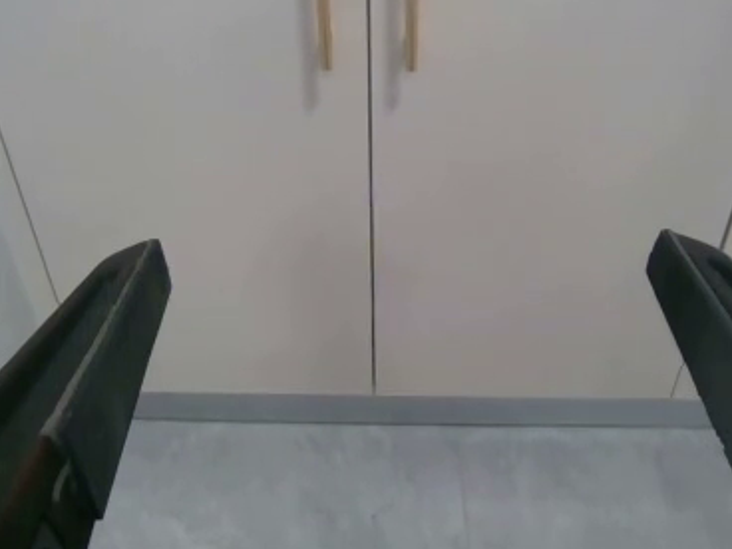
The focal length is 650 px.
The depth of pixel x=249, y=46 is 63.8cm.
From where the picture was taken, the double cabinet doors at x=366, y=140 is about 69.3cm away.
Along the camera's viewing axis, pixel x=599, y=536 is 84.5cm out.
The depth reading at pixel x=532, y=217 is 74.5cm.
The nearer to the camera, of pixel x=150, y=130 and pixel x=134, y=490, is pixel x=150, y=130.
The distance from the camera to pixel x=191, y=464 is 94.5cm.
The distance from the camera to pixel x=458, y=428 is 98.6cm.
